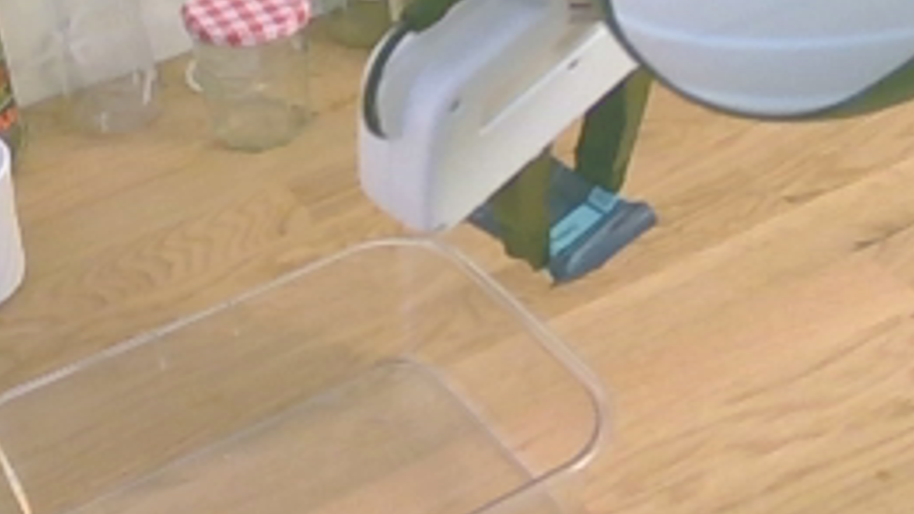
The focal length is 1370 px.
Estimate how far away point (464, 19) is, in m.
0.452
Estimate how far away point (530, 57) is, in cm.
47.5
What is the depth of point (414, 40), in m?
0.436
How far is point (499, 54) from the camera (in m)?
0.452
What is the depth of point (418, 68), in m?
0.447
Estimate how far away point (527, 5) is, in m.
0.457
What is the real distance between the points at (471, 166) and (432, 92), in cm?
4.5
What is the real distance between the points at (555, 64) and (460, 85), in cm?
5.6
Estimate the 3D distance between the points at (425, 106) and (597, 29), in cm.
8.6
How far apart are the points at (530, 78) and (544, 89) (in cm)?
0.9
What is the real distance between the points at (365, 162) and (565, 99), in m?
0.079
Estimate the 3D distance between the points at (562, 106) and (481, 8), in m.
0.068
